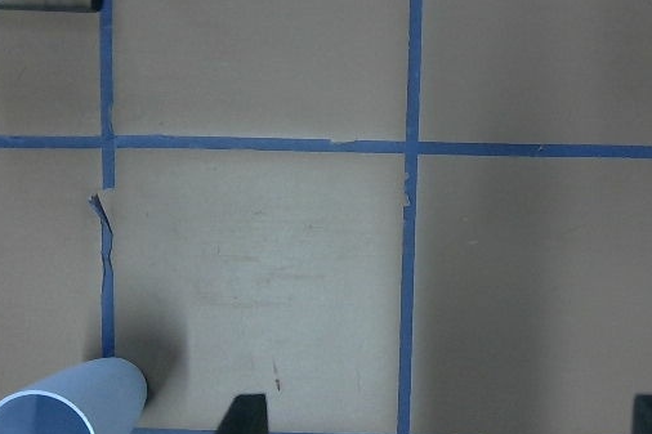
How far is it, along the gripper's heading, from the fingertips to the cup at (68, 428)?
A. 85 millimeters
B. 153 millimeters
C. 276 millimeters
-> C
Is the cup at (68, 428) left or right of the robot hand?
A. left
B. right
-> A
